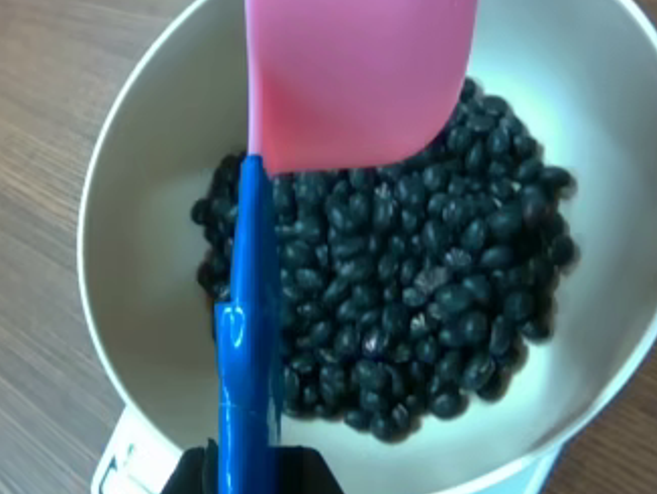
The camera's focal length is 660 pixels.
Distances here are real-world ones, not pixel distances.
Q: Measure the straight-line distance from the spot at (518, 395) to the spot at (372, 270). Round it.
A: 2 inches
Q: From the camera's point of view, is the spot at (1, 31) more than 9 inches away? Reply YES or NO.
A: YES
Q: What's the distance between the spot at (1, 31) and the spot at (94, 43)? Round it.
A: 3 inches
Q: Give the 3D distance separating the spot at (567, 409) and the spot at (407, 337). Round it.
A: 2 inches
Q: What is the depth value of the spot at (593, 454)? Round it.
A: 9 inches
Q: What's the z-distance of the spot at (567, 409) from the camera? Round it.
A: 6 inches
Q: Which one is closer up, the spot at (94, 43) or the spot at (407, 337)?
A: the spot at (407, 337)
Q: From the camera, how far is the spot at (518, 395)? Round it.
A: 8 inches
